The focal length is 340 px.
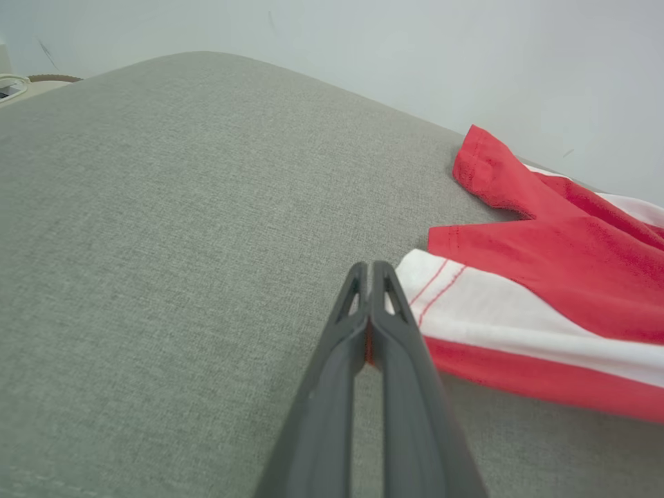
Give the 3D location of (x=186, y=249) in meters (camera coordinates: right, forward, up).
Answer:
(-0.073, 0.177, 0.000)

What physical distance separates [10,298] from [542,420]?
0.797 feet

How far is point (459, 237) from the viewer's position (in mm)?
207

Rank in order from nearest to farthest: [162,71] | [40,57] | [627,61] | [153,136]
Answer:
[153,136] → [162,71] → [627,61] → [40,57]

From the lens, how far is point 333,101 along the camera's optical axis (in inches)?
14.15

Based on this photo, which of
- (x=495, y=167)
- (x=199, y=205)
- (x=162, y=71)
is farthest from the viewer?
(x=162, y=71)

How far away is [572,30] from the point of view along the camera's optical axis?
1.526 ft

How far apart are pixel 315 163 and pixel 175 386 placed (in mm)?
170

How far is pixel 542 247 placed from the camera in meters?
0.20

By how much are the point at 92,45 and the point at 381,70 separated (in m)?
0.54

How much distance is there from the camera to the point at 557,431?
0.15 metres

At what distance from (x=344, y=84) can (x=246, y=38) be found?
182mm

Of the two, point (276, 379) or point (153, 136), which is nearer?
point (276, 379)

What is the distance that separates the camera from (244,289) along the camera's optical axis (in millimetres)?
169

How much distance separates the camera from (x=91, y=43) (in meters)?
0.63

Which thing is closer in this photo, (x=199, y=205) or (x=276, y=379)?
(x=276, y=379)

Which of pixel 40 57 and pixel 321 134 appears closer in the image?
pixel 321 134

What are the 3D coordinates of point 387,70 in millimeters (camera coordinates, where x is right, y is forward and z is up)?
(94, 559, 303)

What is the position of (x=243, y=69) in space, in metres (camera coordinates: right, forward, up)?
(-0.099, 0.381, 0.202)

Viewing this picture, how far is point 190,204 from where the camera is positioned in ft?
0.65

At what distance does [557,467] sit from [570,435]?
1.9cm

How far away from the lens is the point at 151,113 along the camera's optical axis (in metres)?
0.26

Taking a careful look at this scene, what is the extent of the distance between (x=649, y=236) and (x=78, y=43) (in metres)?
0.90
